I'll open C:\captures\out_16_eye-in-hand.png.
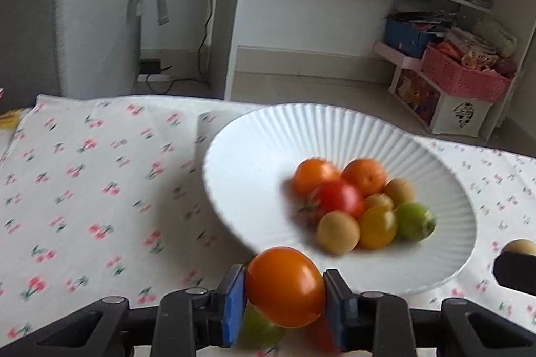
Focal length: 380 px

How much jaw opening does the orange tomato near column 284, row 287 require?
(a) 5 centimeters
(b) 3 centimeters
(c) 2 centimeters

b

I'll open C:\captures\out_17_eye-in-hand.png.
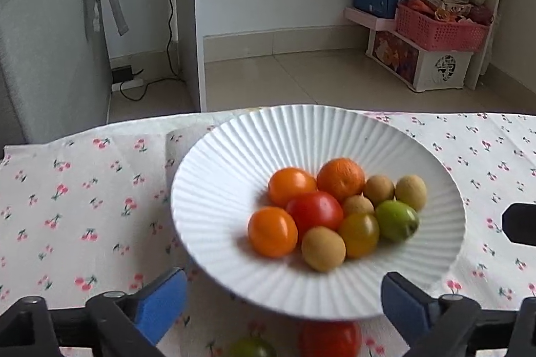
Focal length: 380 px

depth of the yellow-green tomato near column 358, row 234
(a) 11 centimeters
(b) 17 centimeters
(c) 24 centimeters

c

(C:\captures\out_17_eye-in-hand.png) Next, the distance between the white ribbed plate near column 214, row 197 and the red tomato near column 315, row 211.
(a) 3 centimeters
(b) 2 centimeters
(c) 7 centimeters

c

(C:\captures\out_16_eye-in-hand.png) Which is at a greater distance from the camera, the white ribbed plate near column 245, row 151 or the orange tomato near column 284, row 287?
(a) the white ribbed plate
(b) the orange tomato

a

